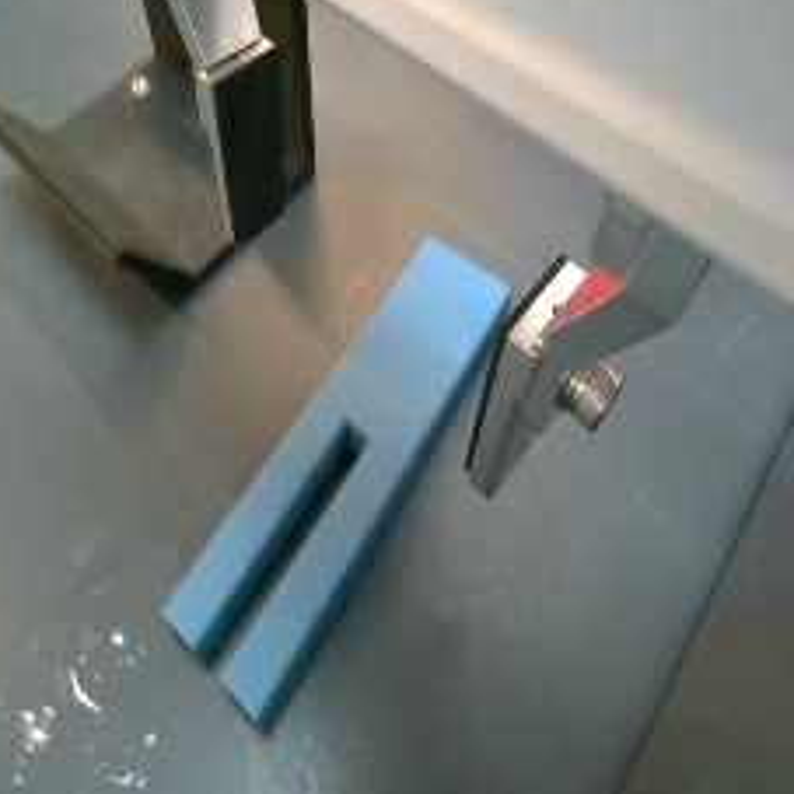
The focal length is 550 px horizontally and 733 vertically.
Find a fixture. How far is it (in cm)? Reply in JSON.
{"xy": [117, 173], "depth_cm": 26.4}
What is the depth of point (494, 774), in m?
0.156
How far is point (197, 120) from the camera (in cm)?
27.8
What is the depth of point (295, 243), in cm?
24.9
